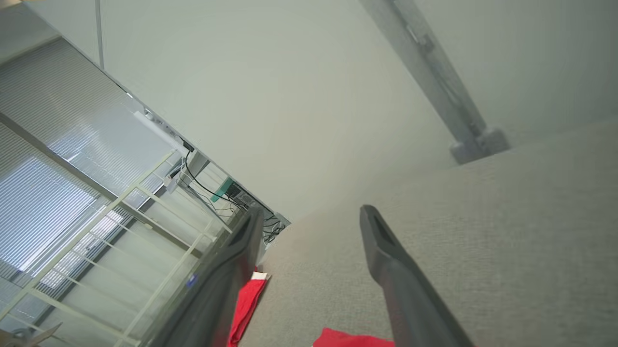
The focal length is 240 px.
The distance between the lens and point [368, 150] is 72 centimeters.
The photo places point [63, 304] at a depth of 186 centimeters.
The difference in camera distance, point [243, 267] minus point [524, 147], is -23 centimeters.
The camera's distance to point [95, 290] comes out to 202 centimeters.
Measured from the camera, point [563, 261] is 18 centimeters away.
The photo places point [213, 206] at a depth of 192 centimeters.
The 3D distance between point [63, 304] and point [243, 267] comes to 282 centimeters.
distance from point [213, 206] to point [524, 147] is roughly 194 centimeters
